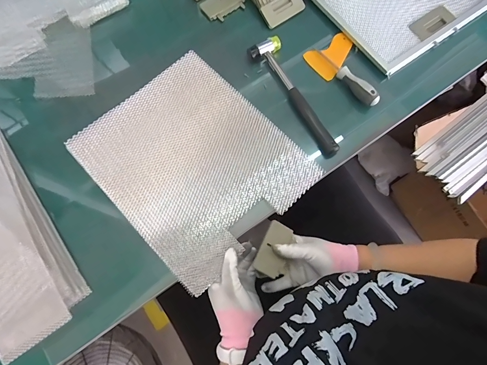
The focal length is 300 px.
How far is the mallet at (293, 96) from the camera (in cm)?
51.8
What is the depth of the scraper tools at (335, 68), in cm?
53.3
